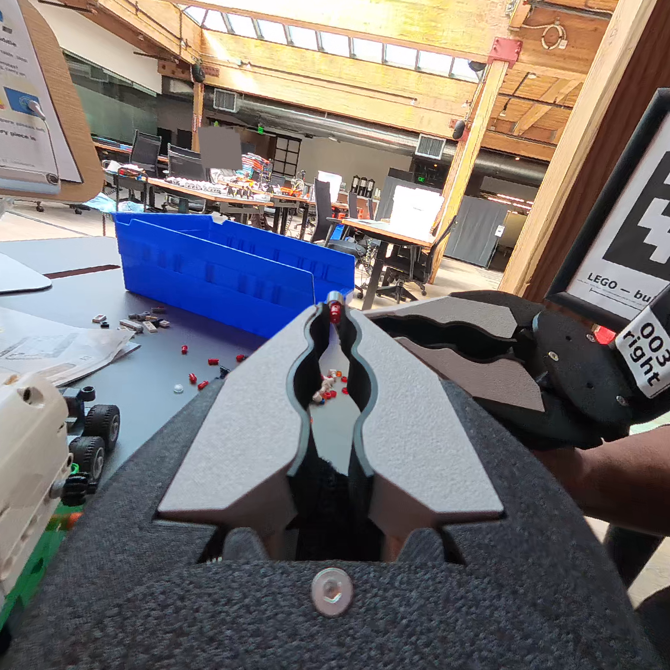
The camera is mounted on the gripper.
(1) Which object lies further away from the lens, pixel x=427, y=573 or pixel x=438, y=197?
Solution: Pixel x=438, y=197 lies farther out.
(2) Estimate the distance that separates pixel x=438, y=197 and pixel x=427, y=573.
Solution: Approximately 440.0 cm.
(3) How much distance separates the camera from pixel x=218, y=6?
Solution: It's 469.1 cm away.
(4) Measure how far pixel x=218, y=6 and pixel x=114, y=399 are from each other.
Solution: Around 624.5 cm, point to point.
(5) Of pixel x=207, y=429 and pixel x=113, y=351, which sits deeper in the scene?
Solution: Pixel x=113, y=351 is the more distant one.
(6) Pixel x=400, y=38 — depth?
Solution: The camera is 457.9 cm from pixel x=400, y=38.
